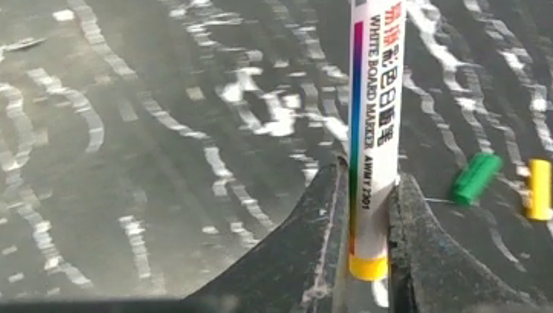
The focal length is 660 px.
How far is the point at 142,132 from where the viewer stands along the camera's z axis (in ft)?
0.982

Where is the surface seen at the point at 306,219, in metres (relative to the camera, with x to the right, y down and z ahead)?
(0.005, 0.010, 0.112)

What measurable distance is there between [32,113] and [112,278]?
0.073m

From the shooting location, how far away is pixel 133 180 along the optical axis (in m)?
0.295

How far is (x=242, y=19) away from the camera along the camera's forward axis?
33.3 centimetres

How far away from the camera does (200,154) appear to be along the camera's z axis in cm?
31.2

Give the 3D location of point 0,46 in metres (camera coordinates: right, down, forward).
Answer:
(-0.105, -0.043, 0.272)

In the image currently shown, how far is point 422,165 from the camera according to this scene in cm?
38.8

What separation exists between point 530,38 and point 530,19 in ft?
0.054

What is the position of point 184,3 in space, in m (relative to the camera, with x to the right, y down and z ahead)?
(-0.042, -0.072, 0.317)

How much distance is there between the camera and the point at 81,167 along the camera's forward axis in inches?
11.18

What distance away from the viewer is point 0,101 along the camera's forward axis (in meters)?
0.270

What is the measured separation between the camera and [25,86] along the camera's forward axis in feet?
0.905

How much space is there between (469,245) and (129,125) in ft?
0.727

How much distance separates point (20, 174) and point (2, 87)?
34mm

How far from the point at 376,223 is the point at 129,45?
0.648ft

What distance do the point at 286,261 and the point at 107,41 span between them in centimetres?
22.4

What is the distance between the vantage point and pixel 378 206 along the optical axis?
0.436ft
